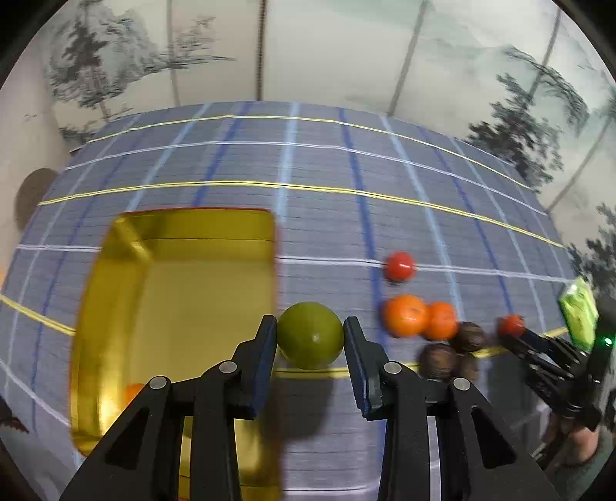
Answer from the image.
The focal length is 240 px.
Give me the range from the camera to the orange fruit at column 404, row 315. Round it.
It's about 0.19 meters away.

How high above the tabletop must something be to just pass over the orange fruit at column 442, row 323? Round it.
It reaches 0.03 meters.

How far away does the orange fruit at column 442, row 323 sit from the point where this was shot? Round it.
The orange fruit at column 442, row 323 sits about 0.19 meters away.

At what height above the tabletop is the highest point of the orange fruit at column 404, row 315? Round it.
It reaches 0.03 meters.

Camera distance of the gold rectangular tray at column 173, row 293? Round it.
It's roughly 0.20 meters from the lens.

